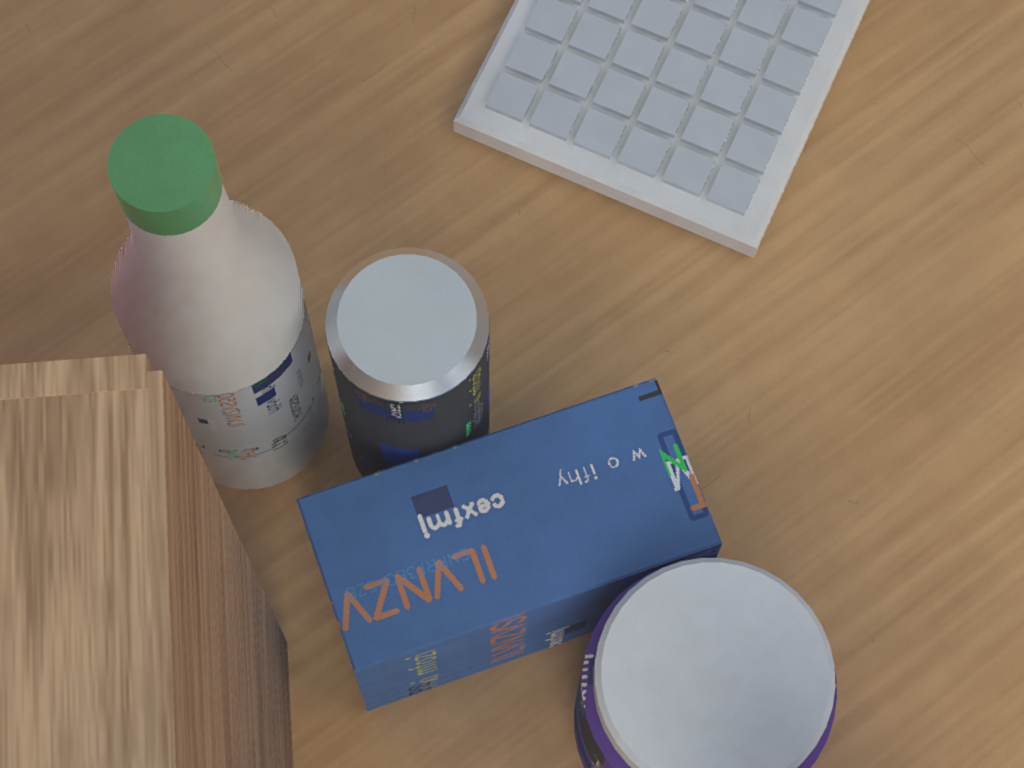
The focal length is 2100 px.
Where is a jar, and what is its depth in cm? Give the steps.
Pixel: (706, 673)
Edge pixels: (583, 663), (833, 663)
Apparent size = 833 - 583 = 250 px
Actual size ~ 8.2 cm
Distance from the camera = focal length * actual size / apparent size = 2100 * 8.2 / 250 = 68.9 cm
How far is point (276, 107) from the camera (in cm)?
84.5
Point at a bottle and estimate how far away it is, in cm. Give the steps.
Pixel: (215, 306)
Edge pixels: (127, 340), (294, 260)
Apparent size = sqrt((294 - 127)**2 + (340 - 260)**2) = 185 px
Actual size ~ 5.8 cm
Distance from the camera = focal length * actual size / apparent size = 2100 * 5.8 / 185 = 65.8 cm
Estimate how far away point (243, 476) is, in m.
0.777
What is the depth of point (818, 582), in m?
0.785
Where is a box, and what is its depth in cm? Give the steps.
Pixel: (505, 540)
Edge pixels: (332, 605), (696, 480)
Apparent size = sqrt((696 - 332)**2 + (605 - 480)**2) = 385 px
Actual size ~ 13.0 cm
Distance from the camera = focal length * actual size / apparent size = 2100 * 13.0 / 385 = 70.9 cm
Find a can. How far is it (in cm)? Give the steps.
Pixel: (409, 356)
Edge pixels: (334, 372), (488, 338)
Apparent size = sqrt((488 - 334)**2 + (372 - 338)**2) = 158 px
Actual size ~ 5.1 cm
Distance from the camera = focal length * actual size / apparent size = 2100 * 5.1 / 158 = 67.8 cm
